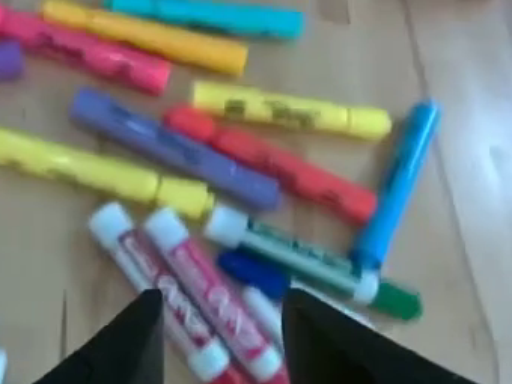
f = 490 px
[request] If you trim the photo inward from its right edge, which gets cut off first, the red marker located at (316,184) or the orange marker located at (190,47)?
[reply] the red marker
[request] Of the orange marker located at (190,47) or the red marker located at (316,184), which one would someone be wrong to call the one on the right in this photo?
[reply] the orange marker
